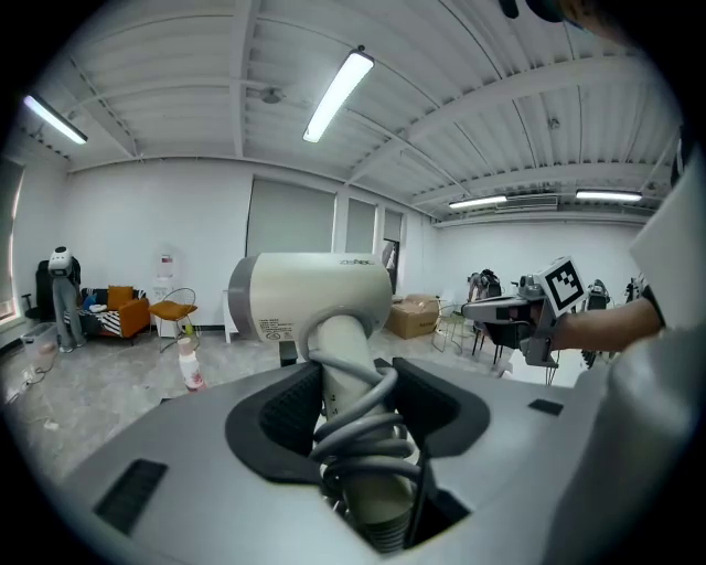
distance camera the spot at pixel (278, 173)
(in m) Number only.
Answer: 2.37
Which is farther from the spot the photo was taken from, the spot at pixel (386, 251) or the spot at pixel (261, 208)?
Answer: spot at pixel (386, 251)
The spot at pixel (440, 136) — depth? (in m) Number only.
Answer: 1.55
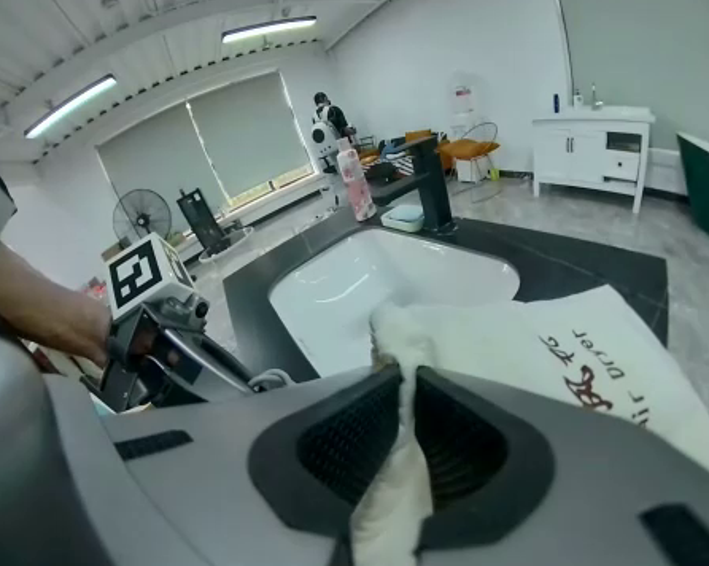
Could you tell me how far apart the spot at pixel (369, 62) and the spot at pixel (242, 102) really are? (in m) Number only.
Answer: 2.36
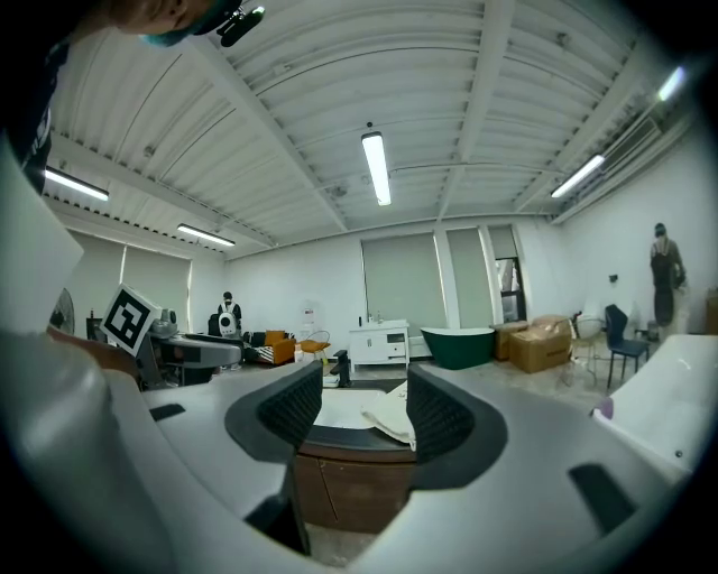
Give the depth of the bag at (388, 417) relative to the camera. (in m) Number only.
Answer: 0.43
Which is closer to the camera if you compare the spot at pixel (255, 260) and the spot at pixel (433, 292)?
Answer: spot at pixel (433, 292)
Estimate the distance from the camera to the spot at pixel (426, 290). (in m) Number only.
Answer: 3.18
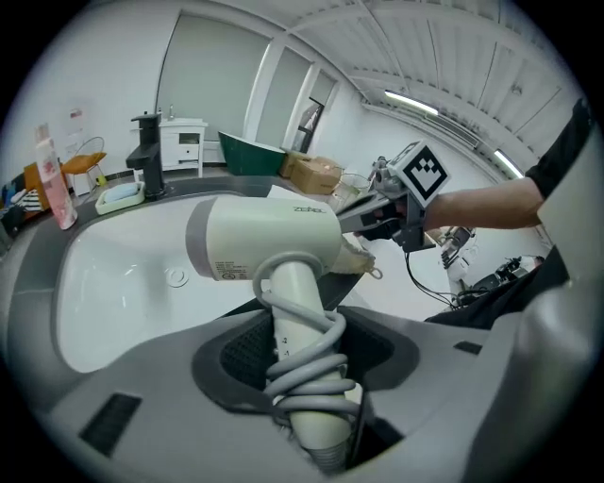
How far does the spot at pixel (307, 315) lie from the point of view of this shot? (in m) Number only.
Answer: 0.08
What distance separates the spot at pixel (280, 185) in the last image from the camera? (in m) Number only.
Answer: 0.49
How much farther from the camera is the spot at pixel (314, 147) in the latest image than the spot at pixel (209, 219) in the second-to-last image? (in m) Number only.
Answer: 1.13
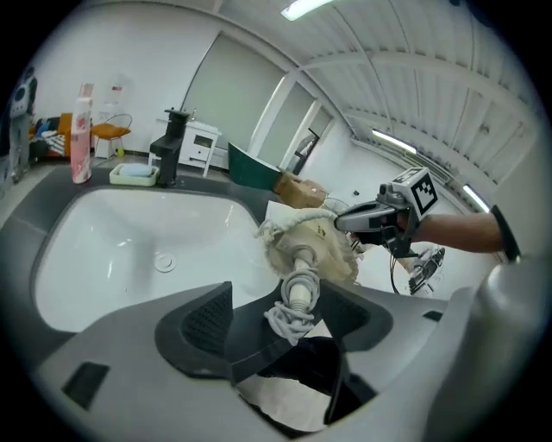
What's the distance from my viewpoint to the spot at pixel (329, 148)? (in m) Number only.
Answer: 3.52
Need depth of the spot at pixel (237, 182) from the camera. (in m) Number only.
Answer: 2.36
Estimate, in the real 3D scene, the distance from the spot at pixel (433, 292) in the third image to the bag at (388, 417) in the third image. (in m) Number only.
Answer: 3.04
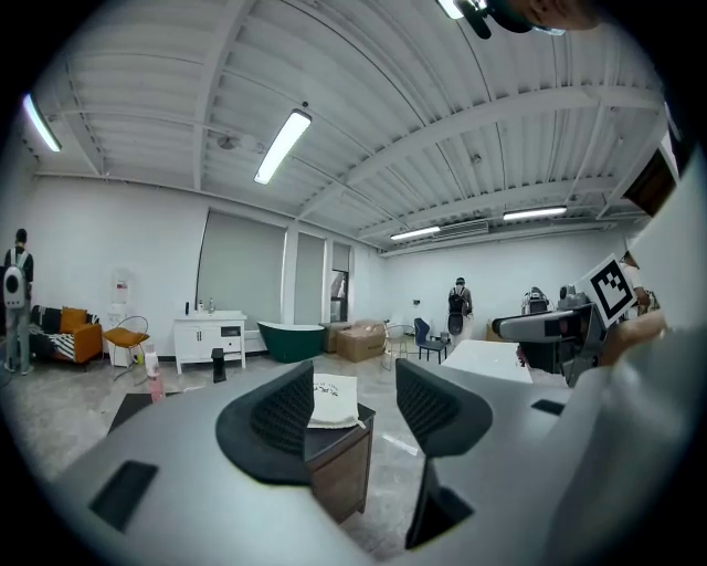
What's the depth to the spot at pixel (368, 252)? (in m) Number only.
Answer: 4.83
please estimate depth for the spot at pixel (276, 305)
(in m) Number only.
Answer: 3.07
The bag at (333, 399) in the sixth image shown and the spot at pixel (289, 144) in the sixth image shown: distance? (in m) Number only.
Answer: 1.91
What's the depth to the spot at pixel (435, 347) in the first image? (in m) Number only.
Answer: 2.30
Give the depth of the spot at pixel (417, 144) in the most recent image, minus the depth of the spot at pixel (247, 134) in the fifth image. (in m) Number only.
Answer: -1.10
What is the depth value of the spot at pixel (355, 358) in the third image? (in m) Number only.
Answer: 2.71
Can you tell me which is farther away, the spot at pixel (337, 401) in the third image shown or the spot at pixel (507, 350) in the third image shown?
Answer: spot at pixel (507, 350) in the third image shown
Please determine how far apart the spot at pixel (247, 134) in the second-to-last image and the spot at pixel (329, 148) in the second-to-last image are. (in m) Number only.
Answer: 2.51
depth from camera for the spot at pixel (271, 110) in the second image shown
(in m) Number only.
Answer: 3.85
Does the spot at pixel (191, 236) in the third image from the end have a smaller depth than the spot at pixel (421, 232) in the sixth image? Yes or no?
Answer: yes
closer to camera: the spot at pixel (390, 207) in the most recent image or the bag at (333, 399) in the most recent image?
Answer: bag at (333, 399) in the most recent image
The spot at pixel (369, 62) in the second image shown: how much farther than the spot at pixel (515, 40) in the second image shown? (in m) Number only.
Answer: 1.70
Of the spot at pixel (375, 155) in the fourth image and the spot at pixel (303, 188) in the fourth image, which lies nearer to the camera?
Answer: spot at pixel (303, 188) in the fourth image
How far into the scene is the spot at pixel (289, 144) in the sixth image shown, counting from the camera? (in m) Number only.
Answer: 1.24
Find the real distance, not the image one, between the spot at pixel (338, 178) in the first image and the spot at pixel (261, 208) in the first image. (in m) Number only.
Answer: 1.41
